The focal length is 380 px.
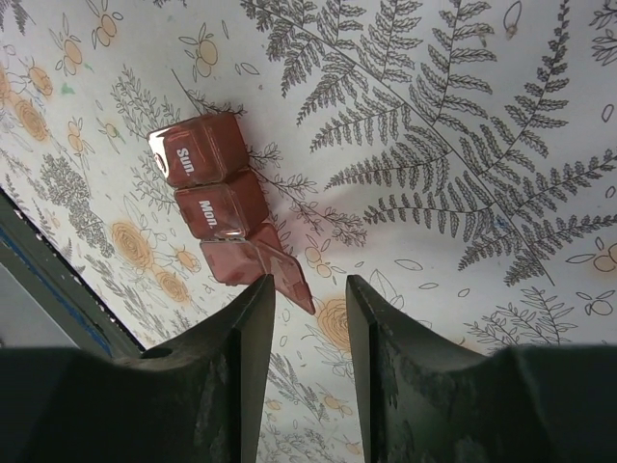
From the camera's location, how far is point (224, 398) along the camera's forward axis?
0.227ft

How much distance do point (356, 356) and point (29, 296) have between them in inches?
17.88

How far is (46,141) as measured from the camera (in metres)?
0.26

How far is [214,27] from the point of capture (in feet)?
0.51

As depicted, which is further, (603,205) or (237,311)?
(603,205)

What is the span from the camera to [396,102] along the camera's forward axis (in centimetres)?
13.8

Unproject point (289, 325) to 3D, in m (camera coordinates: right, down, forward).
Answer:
(-0.014, 0.056, 0.234)

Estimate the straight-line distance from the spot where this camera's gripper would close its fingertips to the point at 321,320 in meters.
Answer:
0.07

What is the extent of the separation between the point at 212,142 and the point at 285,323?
12.3 cm

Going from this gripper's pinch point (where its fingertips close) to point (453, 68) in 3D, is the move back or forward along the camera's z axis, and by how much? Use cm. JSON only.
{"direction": "back", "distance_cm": 2.5}

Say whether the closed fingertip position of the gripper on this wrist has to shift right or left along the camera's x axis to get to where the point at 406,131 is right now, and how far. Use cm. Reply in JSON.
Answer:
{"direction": "right", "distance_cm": 3.7}

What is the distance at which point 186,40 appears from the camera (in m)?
0.17

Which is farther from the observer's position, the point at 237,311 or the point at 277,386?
the point at 277,386

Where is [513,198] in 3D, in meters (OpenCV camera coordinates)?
(0.073, -0.013, 0.135)

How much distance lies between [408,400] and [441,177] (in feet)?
0.35

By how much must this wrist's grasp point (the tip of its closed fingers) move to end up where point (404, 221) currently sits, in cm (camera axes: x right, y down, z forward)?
(4.1, -2.5, 1.2)

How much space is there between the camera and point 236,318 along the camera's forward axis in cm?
9.7

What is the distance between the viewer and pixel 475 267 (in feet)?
0.51

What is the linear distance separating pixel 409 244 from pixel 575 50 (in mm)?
88

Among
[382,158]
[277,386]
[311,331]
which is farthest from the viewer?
[277,386]

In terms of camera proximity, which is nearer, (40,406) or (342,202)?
(40,406)

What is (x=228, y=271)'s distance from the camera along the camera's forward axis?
0.640 ft

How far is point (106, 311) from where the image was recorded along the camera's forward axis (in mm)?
353

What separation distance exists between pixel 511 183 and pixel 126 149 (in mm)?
204

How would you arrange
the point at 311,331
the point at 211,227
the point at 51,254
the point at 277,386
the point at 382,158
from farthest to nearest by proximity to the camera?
the point at 51,254
the point at 277,386
the point at 311,331
the point at 211,227
the point at 382,158

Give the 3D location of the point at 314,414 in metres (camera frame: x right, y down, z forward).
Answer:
(0.002, 0.129, 0.272)

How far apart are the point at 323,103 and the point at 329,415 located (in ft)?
0.69
